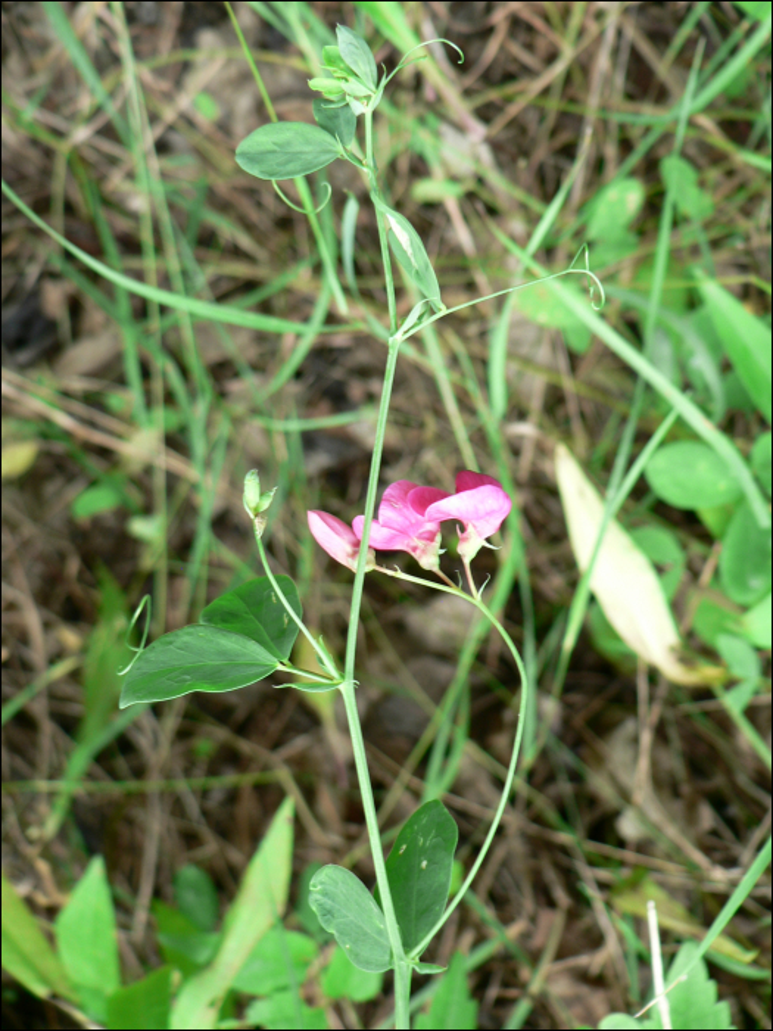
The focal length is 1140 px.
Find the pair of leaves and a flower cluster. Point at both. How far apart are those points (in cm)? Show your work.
Pair of leaves: pixel (218, 645), depth: about 22.7 cm
Flower cluster: pixel (418, 522), depth: about 23.6 cm
Offset in the image plane: about 4.7 cm
Depth offset = 23.6 - 22.7 = 0.9 cm
Total distance = sqrt(offset in the image plane^2 + depth offset^2) = sqrt(4.7^2 + 0.9^2) = 4.8 cm
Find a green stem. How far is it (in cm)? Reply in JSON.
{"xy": [355, 619], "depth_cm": 22.2}
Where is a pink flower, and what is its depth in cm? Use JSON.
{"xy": [407, 523], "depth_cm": 23.6}
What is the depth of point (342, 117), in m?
0.224
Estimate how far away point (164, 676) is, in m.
0.225
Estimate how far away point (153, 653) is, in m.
0.224
